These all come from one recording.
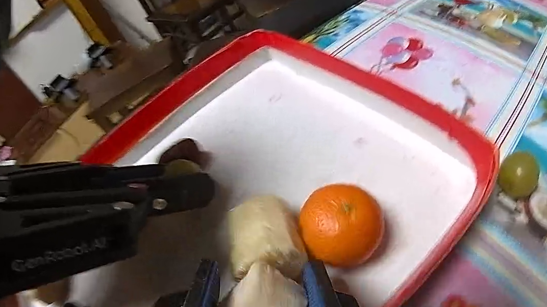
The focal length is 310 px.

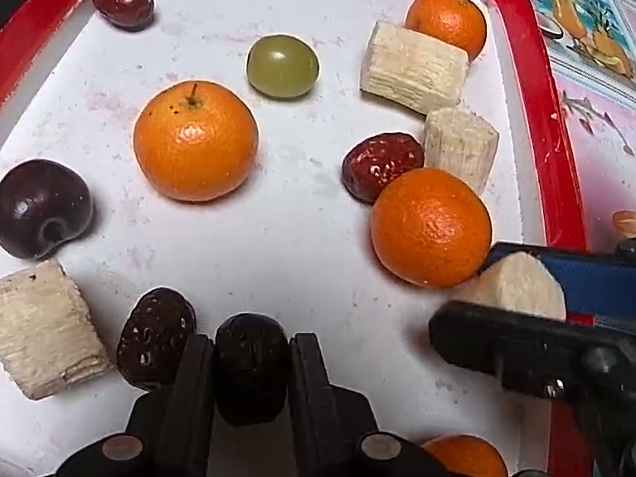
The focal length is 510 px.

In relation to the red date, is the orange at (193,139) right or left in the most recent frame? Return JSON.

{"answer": "left"}

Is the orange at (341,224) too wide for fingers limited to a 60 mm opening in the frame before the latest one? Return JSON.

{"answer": false}

